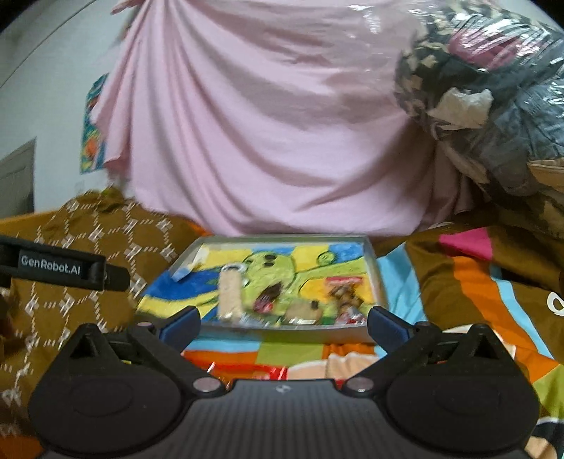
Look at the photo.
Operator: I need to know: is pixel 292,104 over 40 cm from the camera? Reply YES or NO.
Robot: YES
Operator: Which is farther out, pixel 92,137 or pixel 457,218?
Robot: Pixel 92,137
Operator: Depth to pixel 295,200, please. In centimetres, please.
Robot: Approx. 55.4 cm
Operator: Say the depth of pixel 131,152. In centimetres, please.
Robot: Approx. 58.3 cm
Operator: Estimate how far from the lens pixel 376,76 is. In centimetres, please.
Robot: Approx. 49.5 cm
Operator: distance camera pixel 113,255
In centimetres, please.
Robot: Approx. 39.8 cm
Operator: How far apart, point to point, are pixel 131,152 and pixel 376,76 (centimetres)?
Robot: Approx. 64.9 cm
